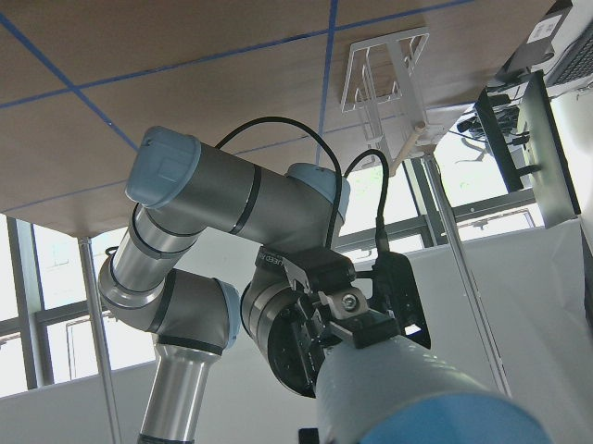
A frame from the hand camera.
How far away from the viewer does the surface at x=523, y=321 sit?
266.6 centimetres

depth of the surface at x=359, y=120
102.2 centimetres

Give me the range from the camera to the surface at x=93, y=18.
51.5 centimetres

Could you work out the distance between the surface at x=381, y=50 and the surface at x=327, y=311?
60.4 centimetres

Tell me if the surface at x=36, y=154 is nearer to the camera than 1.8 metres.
Yes

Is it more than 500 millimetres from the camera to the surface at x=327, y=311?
No

